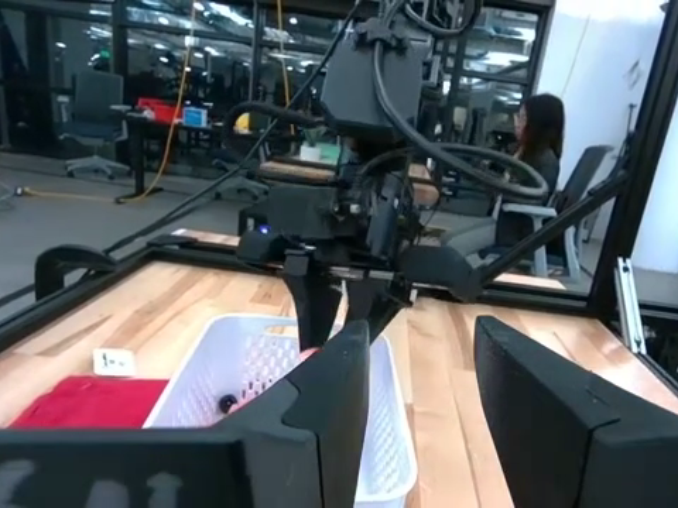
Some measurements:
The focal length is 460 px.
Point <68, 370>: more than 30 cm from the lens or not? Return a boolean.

true

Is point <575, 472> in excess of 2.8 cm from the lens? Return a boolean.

true

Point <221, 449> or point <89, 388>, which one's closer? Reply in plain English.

Of the two, point <89, 388> and point <221, 449>, the one nearest the camera is point <221, 449>.

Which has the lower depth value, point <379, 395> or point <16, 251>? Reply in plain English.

Point <379, 395> and point <16, 251> differ in depth, and the closer of them is point <379, 395>.

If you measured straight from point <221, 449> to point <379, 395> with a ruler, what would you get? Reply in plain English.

The Euclidean distance from point <221, 449> to point <379, 395> measures 35.6 cm.

